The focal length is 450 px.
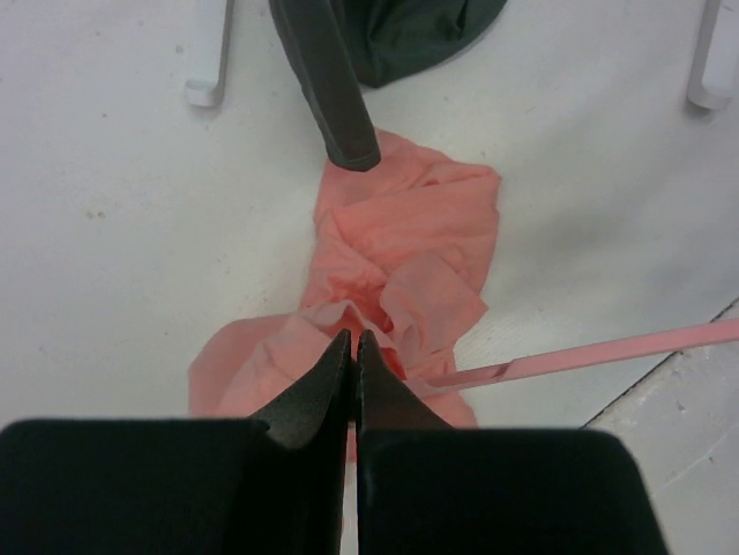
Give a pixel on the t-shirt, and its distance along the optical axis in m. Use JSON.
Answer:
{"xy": [404, 231], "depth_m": 0.413}

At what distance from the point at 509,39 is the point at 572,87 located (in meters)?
0.078

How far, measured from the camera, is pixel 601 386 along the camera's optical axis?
1.431ft

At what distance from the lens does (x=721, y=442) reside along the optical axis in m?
0.431

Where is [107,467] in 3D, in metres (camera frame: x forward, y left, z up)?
(0.039, 0.024, -0.016)

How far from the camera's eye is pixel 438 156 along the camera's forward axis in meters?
0.433

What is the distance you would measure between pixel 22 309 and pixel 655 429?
0.628 meters

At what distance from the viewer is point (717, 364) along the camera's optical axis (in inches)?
16.99

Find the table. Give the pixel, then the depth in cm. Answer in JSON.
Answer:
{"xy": [116, 172], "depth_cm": 44.0}

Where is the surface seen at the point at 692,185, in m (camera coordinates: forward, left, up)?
(0.440, -0.312, 0.094)

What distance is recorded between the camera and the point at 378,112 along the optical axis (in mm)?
441

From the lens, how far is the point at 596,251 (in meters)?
0.439

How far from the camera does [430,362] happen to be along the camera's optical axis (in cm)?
40.8

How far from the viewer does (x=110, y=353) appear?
0.436m

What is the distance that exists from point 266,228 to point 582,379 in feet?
1.121

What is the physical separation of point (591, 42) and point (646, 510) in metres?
0.517
